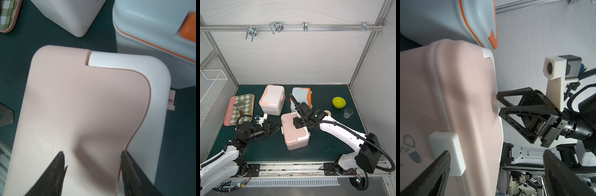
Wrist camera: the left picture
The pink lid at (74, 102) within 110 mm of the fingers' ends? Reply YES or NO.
YES
